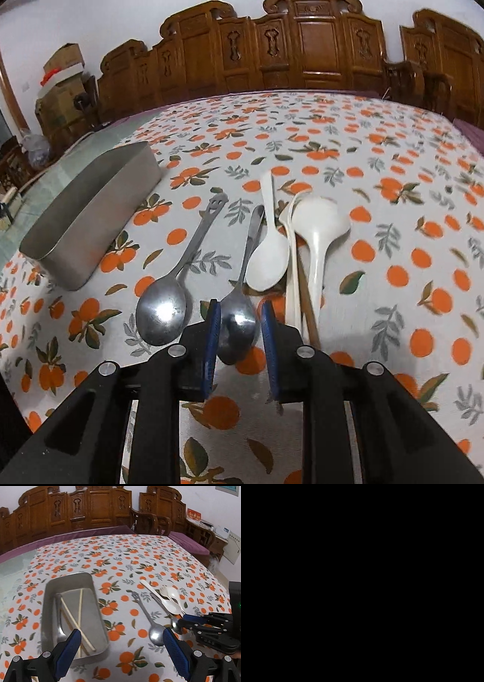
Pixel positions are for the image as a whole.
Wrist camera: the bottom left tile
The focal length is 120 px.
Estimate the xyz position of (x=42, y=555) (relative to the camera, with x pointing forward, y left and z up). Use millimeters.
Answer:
(489, 385, 155)

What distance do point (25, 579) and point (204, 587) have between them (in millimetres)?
685

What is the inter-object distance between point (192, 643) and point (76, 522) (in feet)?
4.41

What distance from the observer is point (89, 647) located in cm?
20.2

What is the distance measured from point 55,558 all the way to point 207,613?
61.0cm

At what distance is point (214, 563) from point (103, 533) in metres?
1.61

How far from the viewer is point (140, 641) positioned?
0.725 feet

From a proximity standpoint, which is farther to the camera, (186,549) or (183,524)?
(183,524)

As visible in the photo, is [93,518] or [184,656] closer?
[184,656]

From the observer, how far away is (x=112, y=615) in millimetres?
265

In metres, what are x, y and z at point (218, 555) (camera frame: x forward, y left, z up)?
(1.301, -1.478, 0.495)

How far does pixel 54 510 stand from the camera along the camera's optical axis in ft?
3.11

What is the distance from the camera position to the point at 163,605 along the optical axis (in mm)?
295

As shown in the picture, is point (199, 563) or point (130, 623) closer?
point (130, 623)

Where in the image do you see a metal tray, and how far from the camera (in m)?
(101, 620), 0.252 m

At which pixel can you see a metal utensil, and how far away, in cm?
[60, 619], 24.4 cm

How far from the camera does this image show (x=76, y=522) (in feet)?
3.56

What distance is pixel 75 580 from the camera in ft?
0.98

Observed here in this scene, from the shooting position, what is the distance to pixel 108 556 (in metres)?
0.47
